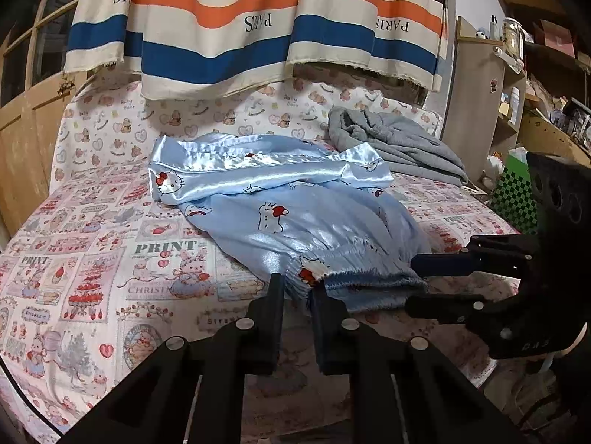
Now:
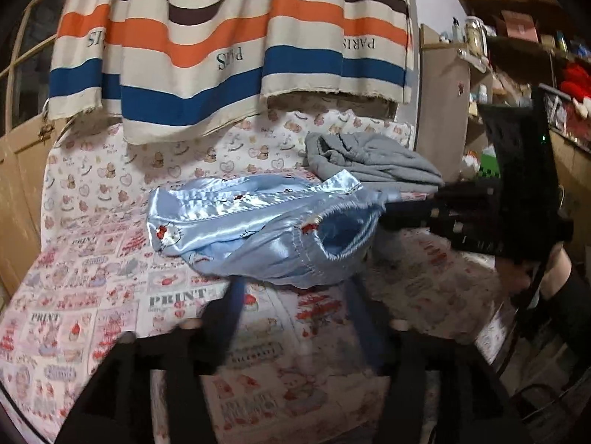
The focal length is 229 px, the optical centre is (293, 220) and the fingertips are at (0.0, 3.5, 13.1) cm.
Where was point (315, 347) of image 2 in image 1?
[303, 319]
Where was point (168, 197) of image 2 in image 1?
[175, 146]
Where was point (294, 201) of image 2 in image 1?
[308, 164]
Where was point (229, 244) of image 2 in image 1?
[230, 198]
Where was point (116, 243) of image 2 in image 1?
[118, 193]
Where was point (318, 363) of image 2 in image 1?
[303, 339]
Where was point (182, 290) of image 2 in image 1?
[172, 241]
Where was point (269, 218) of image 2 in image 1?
[277, 175]
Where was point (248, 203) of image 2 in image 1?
[258, 161]
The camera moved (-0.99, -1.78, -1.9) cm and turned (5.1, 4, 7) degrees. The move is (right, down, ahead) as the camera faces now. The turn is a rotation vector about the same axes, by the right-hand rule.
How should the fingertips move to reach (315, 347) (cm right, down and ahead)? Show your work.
In image 1: (303, 319)
Lens distortion: too large to triangulate
Depth by eye ≈ 14.8 cm
Right of the camera ≈ 1.6 cm
Down from the camera ≈ 9.2 cm
Offset = (right, down, depth) - fingertips = (1.6, 9.2, 14.8) - (0.0, 3.5, 13.1) = (1.6, 5.7, 1.7) cm
Between the fingers? no
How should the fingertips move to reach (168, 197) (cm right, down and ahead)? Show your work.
In image 1: (175, 146)
Lens distortion: too large to triangulate
Depth by eye ≈ 22.8 cm
Right of the camera ≈ -14.0 cm
Down from the camera ≈ -2.6 cm
Offset = (right, down, depth) - fingertips = (-14.0, -2.6, 22.8) - (0.0, 3.5, 13.1) = (-14.0, -6.1, 9.7) cm
Between the fingers? no
